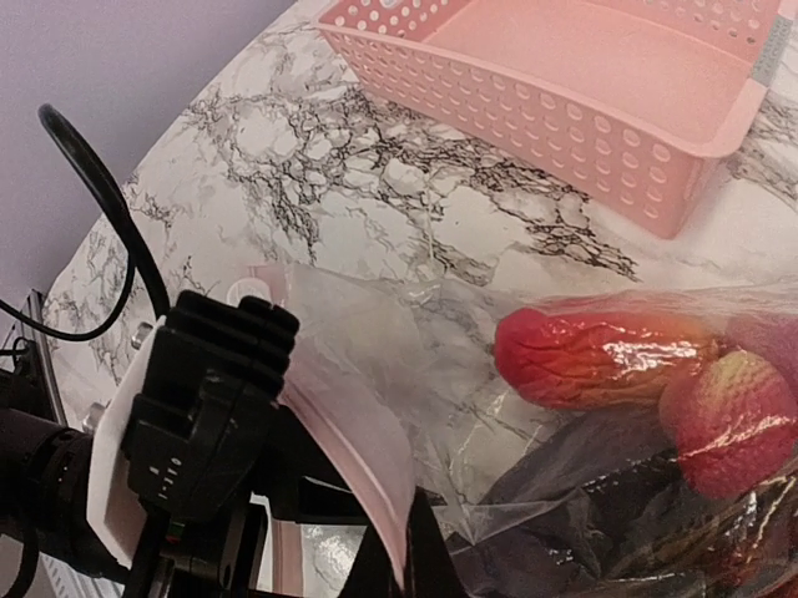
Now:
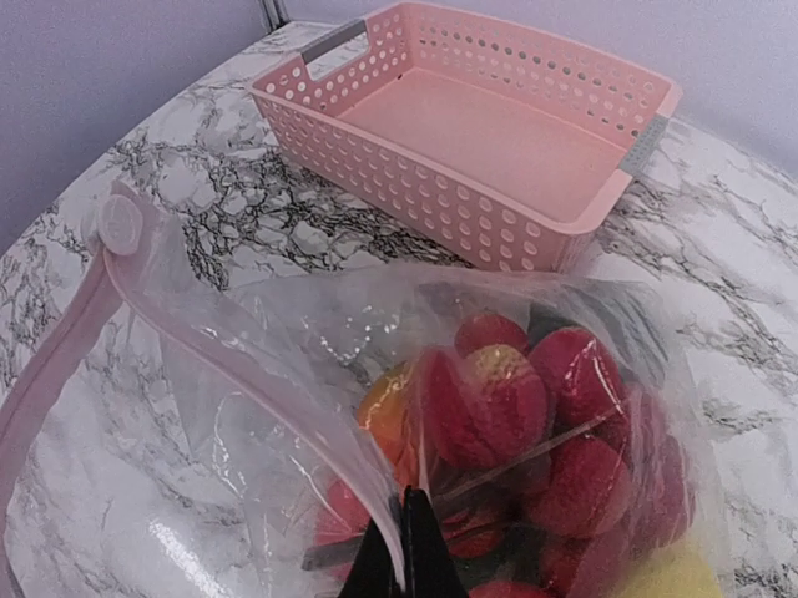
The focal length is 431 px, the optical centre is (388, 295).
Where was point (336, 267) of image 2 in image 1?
[435, 206]
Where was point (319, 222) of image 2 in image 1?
[413, 158]
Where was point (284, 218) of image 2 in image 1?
[374, 157]
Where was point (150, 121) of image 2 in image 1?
[221, 77]
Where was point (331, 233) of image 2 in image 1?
[426, 169]
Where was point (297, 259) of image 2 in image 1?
[391, 201]
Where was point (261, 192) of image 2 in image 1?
[345, 132]
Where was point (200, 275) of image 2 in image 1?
[287, 228]
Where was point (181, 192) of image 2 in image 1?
[260, 143]
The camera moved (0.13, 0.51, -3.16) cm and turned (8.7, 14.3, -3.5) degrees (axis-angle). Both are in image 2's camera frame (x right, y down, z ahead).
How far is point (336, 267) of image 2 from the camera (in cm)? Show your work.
In image 1: (435, 206)
Lens distortion: small
With the camera's turn undone = (435, 206) rotated by (-8.7, -14.3, 3.5) degrees = (330, 272)
Shift in x = 330 - 336 = -6 px, too small to triangulate
Estimated depth ~ 30.3 cm
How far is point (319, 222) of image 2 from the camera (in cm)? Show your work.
In image 1: (413, 158)
Lens distortion: small
With the camera's turn undone = (413, 158) rotated by (-8.7, -14.3, 3.5) degrees = (312, 225)
Shift in x = 312 - 319 = -7 px, too small to triangulate
Estimated depth ~ 32.9 cm
